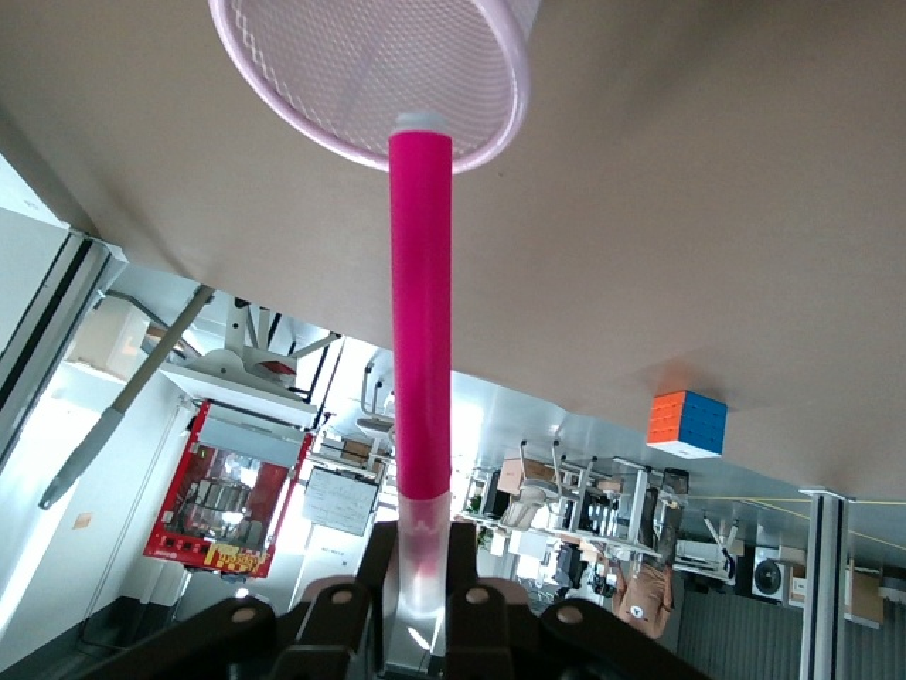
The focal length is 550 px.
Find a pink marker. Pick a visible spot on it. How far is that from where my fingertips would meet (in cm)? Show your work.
Where the fingertips would meet: at (422, 553), depth ≈ 16.4 cm
Pink marker: at (419, 148), depth ≈ 12.6 cm
Ahead = object depth - fingertip depth = 12.6 - 16.4 = -3.8 cm
Right of the fingertips ≈ 0.2 cm
Down from the fingertips ≈ -10.8 cm
Total distance = √(ahead² + right² + down²) = √((-3.8)² + 0.2² + (-10.8)²) = 11.5 cm
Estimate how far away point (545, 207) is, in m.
0.347
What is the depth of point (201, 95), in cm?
32.7
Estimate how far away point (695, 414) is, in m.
0.599
